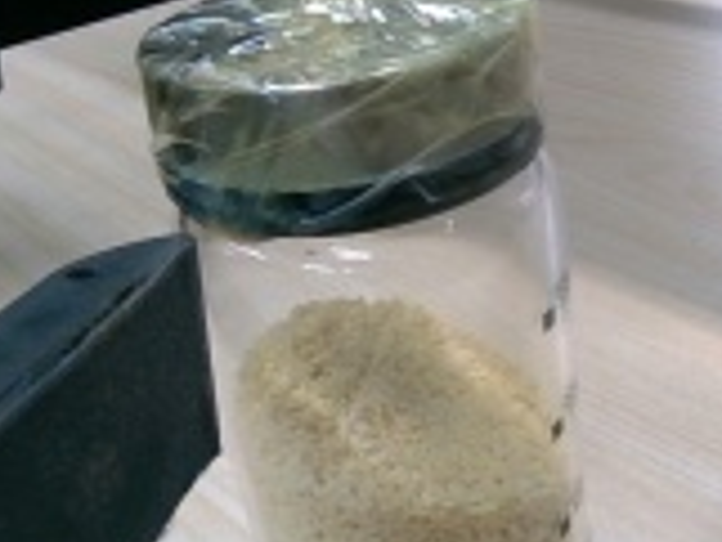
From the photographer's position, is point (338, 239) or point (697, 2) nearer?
point (338, 239)

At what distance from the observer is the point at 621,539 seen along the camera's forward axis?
7.38 inches

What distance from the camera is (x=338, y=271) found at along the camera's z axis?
0.428 ft

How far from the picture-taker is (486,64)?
0.123 metres

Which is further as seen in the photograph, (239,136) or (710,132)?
(710,132)

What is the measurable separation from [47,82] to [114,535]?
417mm

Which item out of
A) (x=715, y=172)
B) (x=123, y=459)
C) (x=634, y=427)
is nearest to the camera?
(x=123, y=459)

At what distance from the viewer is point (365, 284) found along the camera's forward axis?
0.431ft

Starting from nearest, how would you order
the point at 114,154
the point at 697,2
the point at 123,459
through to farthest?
the point at 123,459
the point at 114,154
the point at 697,2

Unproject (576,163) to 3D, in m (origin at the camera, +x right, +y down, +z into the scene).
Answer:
(0.073, -0.037, 0.325)

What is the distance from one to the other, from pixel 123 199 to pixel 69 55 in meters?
0.177

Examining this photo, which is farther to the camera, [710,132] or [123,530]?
[710,132]

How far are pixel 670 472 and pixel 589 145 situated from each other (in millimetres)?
162

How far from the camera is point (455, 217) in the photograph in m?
0.129

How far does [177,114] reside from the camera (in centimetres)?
12.9

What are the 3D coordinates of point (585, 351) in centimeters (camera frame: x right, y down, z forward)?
(5.6, 2.0, 23.9)

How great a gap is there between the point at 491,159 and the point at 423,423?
40mm

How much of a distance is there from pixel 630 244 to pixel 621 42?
17.5 cm

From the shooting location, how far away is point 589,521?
0.193 metres

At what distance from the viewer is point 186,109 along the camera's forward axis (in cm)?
12.7

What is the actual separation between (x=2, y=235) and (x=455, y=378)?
240mm

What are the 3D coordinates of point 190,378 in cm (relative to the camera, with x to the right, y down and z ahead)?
(-1.5, 1.0, 9.7)

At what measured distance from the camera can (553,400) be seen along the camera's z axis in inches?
6.10
